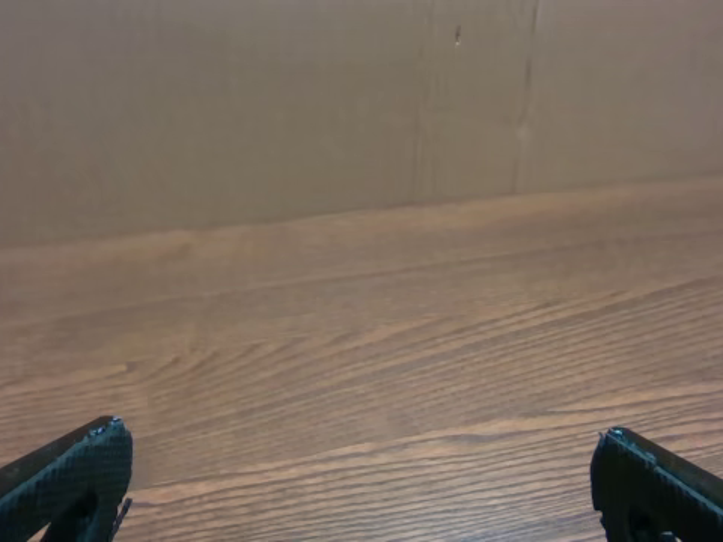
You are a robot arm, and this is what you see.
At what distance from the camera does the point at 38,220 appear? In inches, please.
22.3 inches.

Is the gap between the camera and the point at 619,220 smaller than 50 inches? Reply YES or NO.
YES.

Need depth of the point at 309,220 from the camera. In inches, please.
24.2 inches.

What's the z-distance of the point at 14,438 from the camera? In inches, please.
12.6 inches.

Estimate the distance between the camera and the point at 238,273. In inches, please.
19.8 inches.

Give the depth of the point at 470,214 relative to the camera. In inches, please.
24.5 inches.

